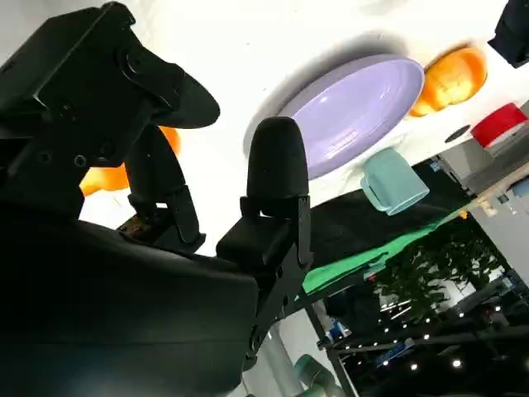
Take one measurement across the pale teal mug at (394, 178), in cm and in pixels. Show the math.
Physical size ≈ 8.8 cm
Edges: (369, 199), (410, 166)
Size in pixels = √((410 - 369)² + (199 - 166)²) = 53 px
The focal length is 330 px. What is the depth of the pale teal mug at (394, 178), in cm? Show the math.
Distance from the camera = focal length · physical size / size in pixels = 330 · 8.8 / 53 = 54.8 cm
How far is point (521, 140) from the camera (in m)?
1.731
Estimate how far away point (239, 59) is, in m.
0.223
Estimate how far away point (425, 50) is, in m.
0.330
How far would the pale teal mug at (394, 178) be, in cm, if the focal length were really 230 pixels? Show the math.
Distance from the camera = focal length · physical size / size in pixels = 230 · 8.8 / 53 = 38.2 cm
